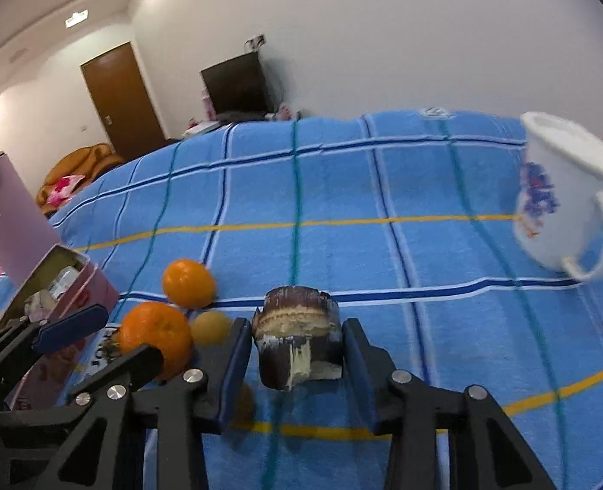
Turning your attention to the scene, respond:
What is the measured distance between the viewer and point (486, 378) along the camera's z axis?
3.83 inches

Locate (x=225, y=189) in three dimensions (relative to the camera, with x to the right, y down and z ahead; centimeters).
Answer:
(-7.7, -5.7, 26.1)

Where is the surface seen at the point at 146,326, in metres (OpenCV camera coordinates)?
(-0.086, 0.044, 0.123)

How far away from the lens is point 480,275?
0.477 feet

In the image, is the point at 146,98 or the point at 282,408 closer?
the point at 282,408

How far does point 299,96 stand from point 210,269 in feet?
5.09

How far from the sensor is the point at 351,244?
19.4 cm

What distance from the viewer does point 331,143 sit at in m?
0.24

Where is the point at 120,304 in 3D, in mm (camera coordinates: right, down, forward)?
(-163, 52, 194)

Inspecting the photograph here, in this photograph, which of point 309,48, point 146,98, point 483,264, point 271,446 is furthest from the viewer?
point 146,98

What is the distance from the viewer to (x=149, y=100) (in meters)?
3.21

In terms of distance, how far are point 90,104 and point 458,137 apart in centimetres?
447.7

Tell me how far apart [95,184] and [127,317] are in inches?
13.38

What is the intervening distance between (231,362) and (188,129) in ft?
8.33

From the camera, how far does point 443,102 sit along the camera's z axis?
881 millimetres

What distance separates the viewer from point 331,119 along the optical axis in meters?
0.26

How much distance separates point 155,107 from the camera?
3388 mm

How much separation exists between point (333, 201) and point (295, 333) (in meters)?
0.15

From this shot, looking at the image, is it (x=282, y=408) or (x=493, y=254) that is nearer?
(x=282, y=408)

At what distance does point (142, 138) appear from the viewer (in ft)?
11.17

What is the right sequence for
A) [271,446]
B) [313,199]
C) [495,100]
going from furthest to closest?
1. [495,100]
2. [313,199]
3. [271,446]

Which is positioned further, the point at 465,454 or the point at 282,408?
the point at 282,408

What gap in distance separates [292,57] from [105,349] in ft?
5.36
